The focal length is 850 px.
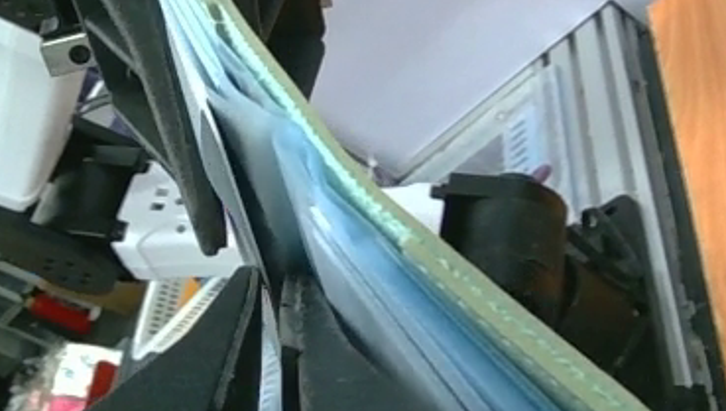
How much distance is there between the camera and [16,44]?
0.370 meters

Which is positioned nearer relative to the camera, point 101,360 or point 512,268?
point 512,268

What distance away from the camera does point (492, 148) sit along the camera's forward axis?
76.5 centimetres

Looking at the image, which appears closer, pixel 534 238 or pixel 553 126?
pixel 534 238

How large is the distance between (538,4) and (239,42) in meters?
0.654

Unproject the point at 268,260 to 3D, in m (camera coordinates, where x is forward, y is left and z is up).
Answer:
(0.130, 0.015, -0.008)

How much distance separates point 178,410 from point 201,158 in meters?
0.069

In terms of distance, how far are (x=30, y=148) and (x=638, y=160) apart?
404mm

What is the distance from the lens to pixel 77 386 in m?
3.560

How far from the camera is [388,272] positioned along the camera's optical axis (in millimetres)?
104

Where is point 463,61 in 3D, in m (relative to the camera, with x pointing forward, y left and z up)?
(0.782, -0.091, 0.132)

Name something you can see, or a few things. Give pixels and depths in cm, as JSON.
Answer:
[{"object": "stitched green cover", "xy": [528, 337], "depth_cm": 9.9}]

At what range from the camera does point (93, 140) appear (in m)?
0.509

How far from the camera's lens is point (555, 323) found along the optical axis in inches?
18.27

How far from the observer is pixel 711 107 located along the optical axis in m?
0.571

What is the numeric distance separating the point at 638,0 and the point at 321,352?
0.686 metres

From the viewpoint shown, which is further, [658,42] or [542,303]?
[658,42]

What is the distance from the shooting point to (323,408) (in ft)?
0.277
